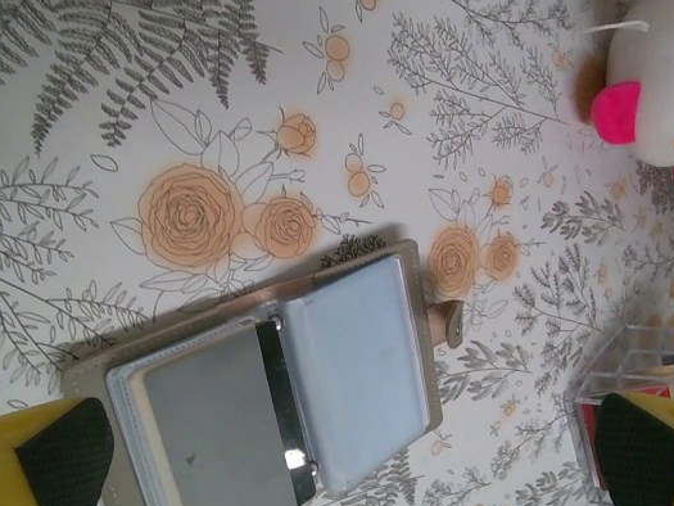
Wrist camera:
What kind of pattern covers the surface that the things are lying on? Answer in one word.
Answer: Floral
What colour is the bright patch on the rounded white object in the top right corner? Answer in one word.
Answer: Pink
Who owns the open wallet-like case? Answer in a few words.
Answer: Can't tell from the photo.
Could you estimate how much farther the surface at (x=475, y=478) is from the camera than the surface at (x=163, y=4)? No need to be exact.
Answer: by 128 mm
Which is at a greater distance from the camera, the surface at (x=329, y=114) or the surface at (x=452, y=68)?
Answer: The more distant is the surface at (x=452, y=68).
